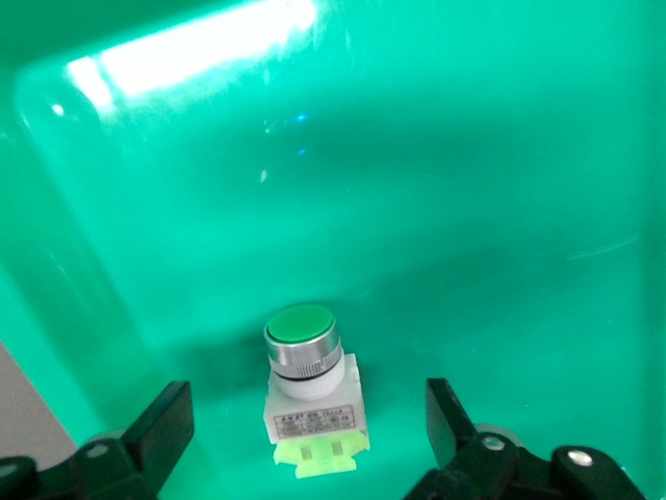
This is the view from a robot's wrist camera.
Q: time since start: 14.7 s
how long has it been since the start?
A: it's been 14.7 seconds since the start.
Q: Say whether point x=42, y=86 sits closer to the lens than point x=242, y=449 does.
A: Yes.
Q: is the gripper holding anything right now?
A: no, its fingers are open
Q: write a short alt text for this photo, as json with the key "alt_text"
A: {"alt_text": "a push button switch in a shiny bin, between two black gripper fingers"}
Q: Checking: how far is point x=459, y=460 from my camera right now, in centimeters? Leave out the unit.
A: 9.7
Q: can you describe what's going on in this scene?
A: a push button switch with a silver ring and a white body sits in a glossy green bin. two black gripper fingers reach in from the bottom corners, one on each side of it. bright light reflects off the bin near the top left.
